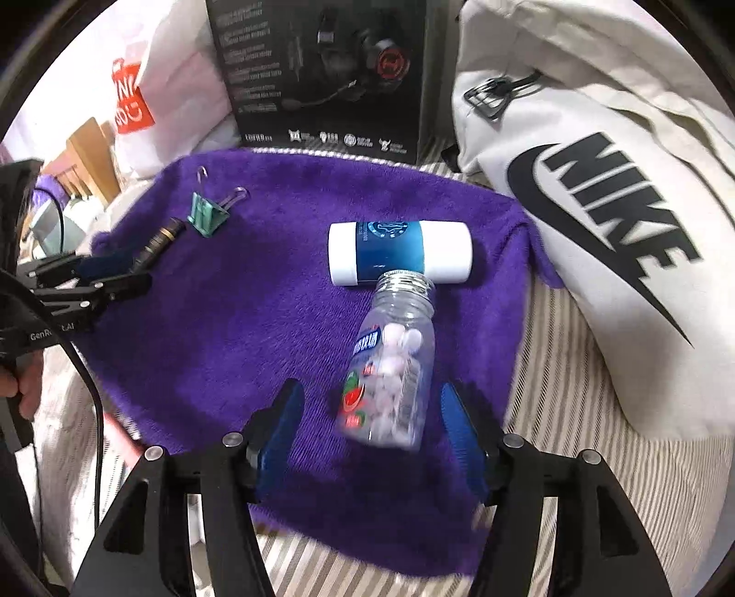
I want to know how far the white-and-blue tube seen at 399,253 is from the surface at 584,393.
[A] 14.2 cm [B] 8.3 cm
[A] 14.2 cm
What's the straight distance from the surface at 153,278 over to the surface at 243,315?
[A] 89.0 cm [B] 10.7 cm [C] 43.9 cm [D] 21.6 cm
[B] 10.7 cm
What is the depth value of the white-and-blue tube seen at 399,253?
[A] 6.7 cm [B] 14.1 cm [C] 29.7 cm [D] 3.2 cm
[B] 14.1 cm
